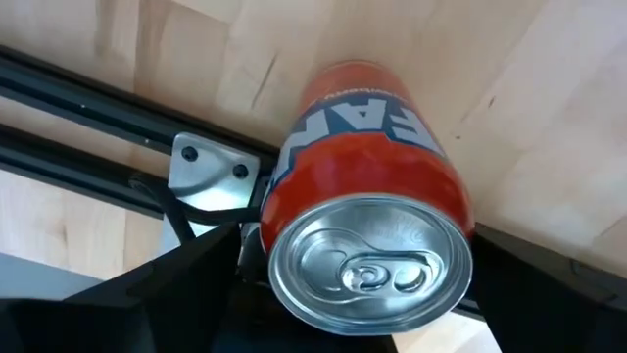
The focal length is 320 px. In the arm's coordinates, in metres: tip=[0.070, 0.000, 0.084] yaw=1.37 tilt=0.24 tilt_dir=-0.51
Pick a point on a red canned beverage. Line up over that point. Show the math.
Red canned beverage: pixel (366, 215)
Going straight down, the gripper lands at: (345, 123)
Gap right in the picture ≈ 0.004 m
Gap up in the picture ≈ 0.027 m (measured parallel to the ground, though from here the point appears below the landing spot)
Picture right, in the arm's axes = (cos(yaw), sin(yaw)) = (cos(1.37), sin(1.37)) = (0.199, 0.980)
Picture up, in the arm's axes = (-sin(yaw), cos(yaw)) = (-0.980, 0.199)
Move = gap right × picture right + gap up × picture up = 0.004 × (0.199, 0.980) + 0.027 × (-0.980, 0.199) = (-0.026, 0.009) m
New position = tip + move = (0.070, 0.000) + (-0.026, 0.009) = (0.044, 0.009) m
Distance to move = √((-0.026)² + 0.009²) = 0.028 m
Lined up before the move (within 0.02 m)? 0.028 ≥ 0.02, so no
